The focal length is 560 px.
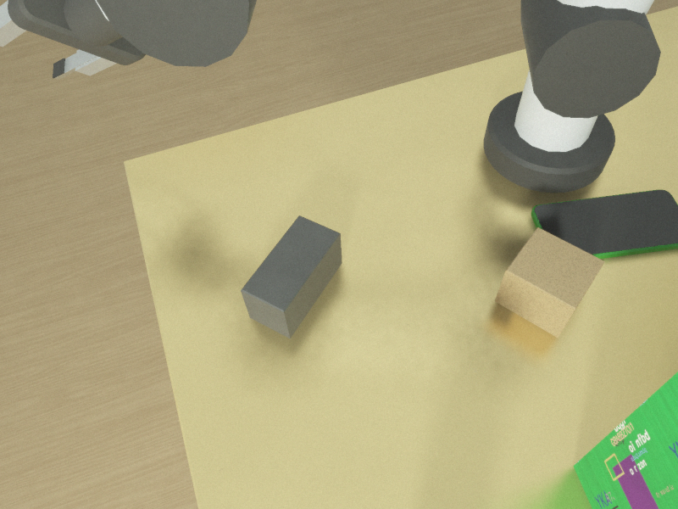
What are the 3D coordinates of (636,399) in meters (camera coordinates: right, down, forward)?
(0.237, 0.116, 0.451)

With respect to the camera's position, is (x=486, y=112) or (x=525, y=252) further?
(x=486, y=112)

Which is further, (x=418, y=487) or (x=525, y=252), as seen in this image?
(x=525, y=252)

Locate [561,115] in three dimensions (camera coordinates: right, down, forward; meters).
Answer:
(0.200, -0.124, 0.507)

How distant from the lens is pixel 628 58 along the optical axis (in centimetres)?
45.4

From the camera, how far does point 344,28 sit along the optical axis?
7.558 feet

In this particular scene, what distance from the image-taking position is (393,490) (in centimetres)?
41.8

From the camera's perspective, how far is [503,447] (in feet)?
1.42

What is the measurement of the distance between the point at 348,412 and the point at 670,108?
51.0 cm

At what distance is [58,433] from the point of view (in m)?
1.38

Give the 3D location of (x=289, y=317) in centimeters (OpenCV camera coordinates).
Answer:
(-4.1, 5.3, 47.0)

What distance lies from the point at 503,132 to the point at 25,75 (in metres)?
2.21

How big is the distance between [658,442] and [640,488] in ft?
0.15

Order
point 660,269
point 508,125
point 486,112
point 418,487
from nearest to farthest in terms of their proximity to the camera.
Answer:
point 418,487 → point 660,269 → point 508,125 → point 486,112

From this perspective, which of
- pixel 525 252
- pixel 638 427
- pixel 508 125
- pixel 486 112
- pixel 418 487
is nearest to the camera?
pixel 638 427

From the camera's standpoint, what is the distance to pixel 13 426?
54.76 inches

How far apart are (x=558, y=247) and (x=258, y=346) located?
0.27 metres

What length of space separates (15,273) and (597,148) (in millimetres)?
1637

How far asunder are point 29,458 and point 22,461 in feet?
0.05

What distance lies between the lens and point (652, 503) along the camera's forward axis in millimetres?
327

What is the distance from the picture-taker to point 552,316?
0.47 m

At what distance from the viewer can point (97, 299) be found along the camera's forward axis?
5.235ft
